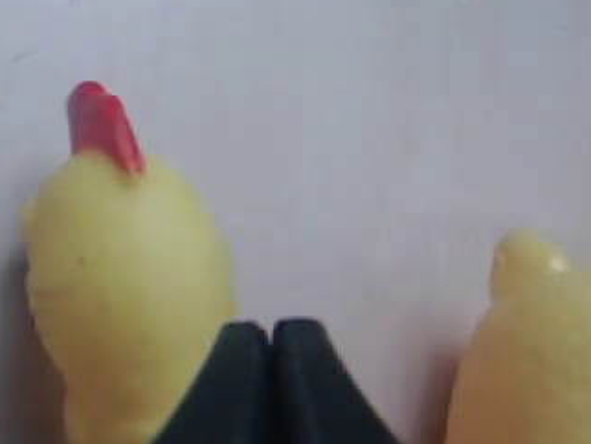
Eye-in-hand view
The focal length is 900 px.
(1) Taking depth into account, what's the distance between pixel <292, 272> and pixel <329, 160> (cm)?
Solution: ~3.4 centimetres
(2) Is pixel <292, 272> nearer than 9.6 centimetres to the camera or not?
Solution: no
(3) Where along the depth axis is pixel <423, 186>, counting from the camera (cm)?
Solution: ~26.4 centimetres
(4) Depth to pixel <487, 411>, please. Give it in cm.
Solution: ~21.3 centimetres
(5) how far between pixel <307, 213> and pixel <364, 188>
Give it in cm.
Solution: ~2.1 centimetres
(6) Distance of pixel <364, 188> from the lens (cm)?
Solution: ~25.4 centimetres
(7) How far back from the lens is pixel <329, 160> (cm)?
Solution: ~25.0 centimetres
